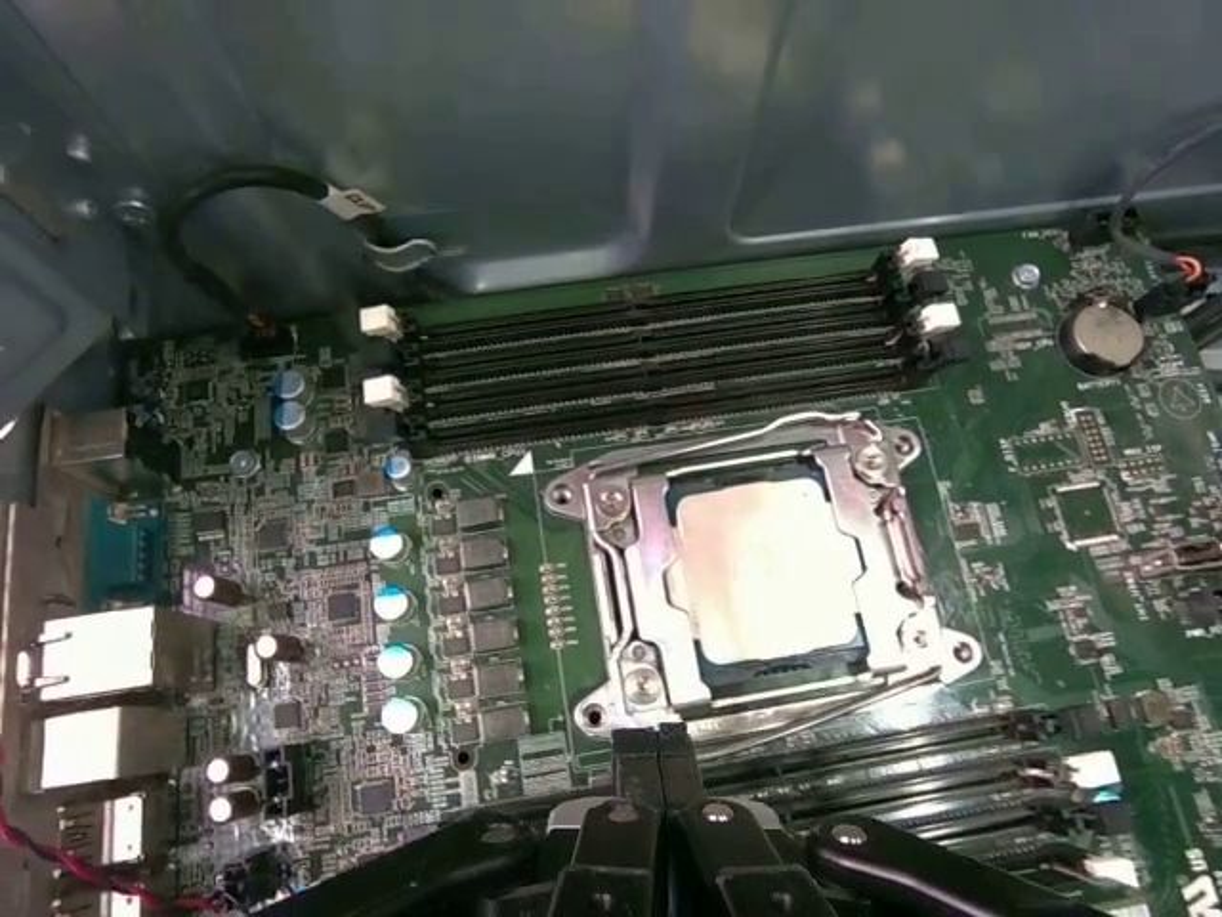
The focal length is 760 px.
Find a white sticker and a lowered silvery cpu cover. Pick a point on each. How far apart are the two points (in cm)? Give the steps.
White sticker: at (350, 205), depth ≈ 17.5 cm
Lowered silvery cpu cover: at (757, 564), depth ≈ 18.8 cm
Difference in the image plane ≈ 12.9 cm
Depth difference = 18.8 - 17.5 = 1.3 cm
Distance = √(difference in the image plane² + depth difference²) = √(12.9² + 1.3²) = 13.0 cm
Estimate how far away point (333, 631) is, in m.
0.19
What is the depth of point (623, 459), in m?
0.20
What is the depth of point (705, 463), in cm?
20.2
